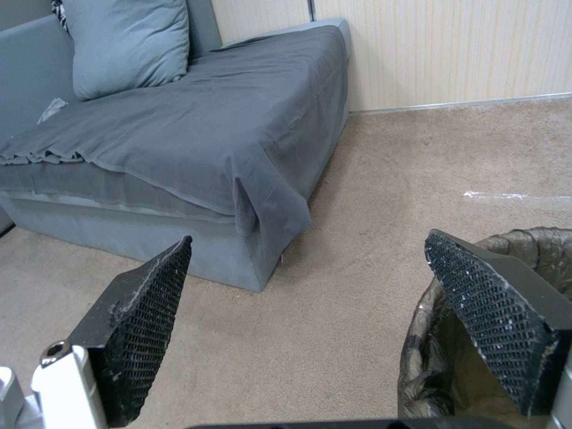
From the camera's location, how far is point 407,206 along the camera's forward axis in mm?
769

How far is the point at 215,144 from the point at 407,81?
81.7 centimetres

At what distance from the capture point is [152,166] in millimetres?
604

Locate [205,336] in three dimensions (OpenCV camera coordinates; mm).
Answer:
(-173, 194, 647)

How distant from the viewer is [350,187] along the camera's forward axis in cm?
88.3

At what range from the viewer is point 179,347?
63.9 centimetres

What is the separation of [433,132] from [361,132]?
0.24 metres

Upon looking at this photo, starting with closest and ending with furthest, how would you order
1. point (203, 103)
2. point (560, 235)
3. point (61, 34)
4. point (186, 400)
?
point (560, 235)
point (186, 400)
point (203, 103)
point (61, 34)

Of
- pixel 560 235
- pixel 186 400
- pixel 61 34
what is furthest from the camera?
pixel 61 34

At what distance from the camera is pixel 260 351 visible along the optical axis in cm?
59.8

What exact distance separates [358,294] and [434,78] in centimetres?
72.6

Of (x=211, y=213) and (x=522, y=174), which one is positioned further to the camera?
(x=522, y=174)

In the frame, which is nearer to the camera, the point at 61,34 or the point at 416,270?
the point at 416,270

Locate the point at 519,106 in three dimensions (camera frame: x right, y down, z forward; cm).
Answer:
(76.8, -27.7, 93.2)

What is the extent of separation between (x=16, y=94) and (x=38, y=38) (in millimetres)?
210

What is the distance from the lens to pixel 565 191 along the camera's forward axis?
0.67 metres

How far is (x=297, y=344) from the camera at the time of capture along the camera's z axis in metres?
0.59

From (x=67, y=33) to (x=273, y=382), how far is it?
4.930 feet

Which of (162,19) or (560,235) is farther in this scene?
(162,19)

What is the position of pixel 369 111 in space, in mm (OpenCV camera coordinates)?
(345, -326, 1162)

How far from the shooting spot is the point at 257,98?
2.183 ft

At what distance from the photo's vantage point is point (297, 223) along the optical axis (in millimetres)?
592

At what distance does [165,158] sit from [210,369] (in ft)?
1.10
